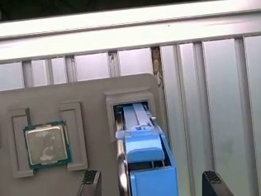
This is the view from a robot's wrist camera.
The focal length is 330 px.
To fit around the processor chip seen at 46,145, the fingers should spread 36 mm.
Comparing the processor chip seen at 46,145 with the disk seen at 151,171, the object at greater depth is the processor chip.
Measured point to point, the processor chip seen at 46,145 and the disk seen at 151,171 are 159 mm apart.
